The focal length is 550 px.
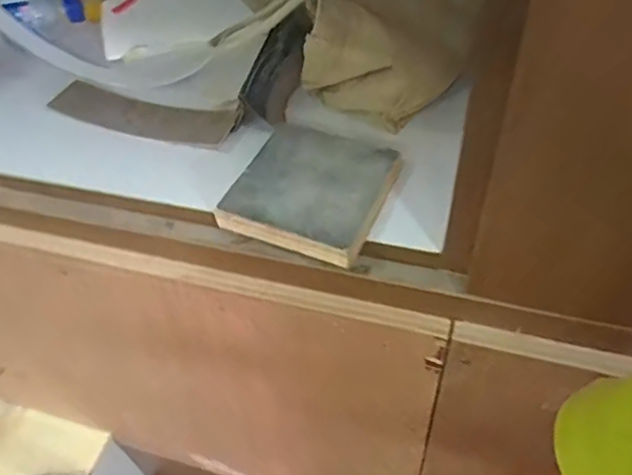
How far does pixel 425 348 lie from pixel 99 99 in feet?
1.280

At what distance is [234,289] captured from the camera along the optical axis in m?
0.457

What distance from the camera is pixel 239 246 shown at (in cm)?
44.4

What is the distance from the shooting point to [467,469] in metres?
0.573

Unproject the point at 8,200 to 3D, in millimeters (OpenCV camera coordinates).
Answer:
(-274, -33, 489)

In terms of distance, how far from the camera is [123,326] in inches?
22.72

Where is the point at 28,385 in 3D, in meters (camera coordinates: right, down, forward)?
(-0.441, 0.227, 0.842)

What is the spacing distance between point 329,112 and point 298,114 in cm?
3.6

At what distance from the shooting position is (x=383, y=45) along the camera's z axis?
0.424m

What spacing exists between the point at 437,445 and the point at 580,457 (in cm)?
29.3

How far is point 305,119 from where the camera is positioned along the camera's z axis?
537 mm

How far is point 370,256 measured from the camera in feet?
1.370

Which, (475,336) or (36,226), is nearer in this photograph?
(475,336)

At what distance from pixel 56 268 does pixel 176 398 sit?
27.0 cm

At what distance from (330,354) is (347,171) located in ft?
0.559

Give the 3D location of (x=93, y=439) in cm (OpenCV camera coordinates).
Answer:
(-38.3, 34.7, 94.4)

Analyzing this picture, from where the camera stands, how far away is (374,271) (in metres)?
0.416

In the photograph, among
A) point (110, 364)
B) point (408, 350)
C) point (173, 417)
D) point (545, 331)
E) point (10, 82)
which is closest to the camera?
point (545, 331)

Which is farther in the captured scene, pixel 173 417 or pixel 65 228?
pixel 173 417

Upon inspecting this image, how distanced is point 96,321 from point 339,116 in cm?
33.1

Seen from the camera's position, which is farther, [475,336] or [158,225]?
[158,225]

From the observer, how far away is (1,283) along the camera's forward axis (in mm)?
578

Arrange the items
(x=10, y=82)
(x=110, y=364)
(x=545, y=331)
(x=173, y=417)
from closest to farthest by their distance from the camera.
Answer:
(x=545, y=331), (x=10, y=82), (x=110, y=364), (x=173, y=417)
